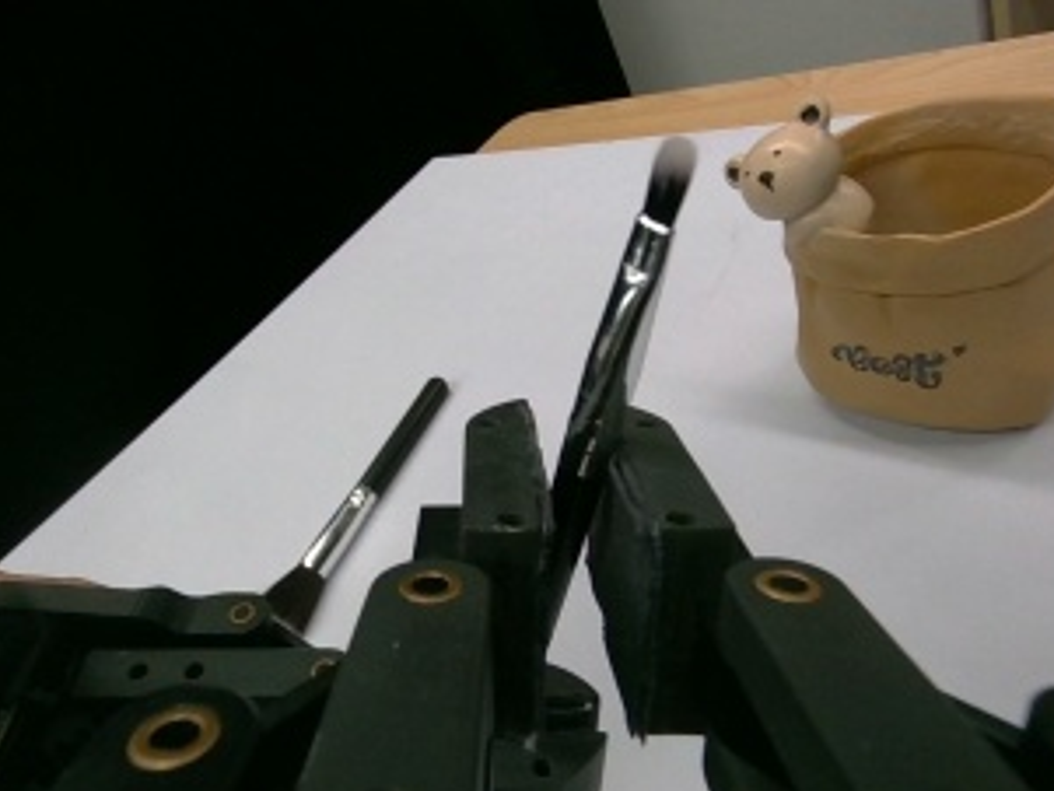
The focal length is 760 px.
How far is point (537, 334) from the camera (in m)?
0.389
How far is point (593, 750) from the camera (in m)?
0.113
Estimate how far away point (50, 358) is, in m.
0.987
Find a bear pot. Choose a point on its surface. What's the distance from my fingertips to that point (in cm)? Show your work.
Where the fingertips would meet: pixel (555, 464), depth ~ 11.2 cm
Bear pot: pixel (964, 264), depth ~ 18.9 cm
Forward = object depth - fingertip depth = 18.9 - 11.2 = 7.7 cm
Right of the fingertips ~ 10.8 cm
Down from the fingertips ~ -4.5 cm
Distance = sqrt(forward**2 + right**2 + down**2) = sqrt(7.7**2 + 10.8**2 + (-4.5)**2) = 14.0 cm
